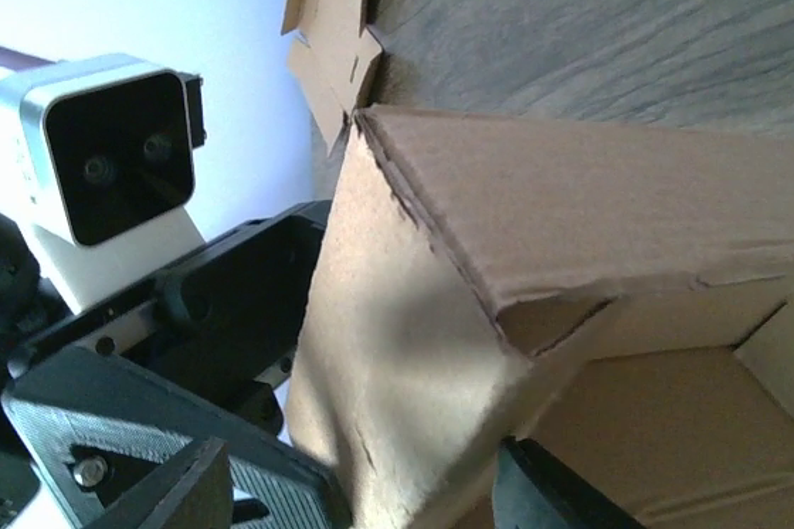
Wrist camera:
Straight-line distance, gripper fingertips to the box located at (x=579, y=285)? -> 5.0 cm
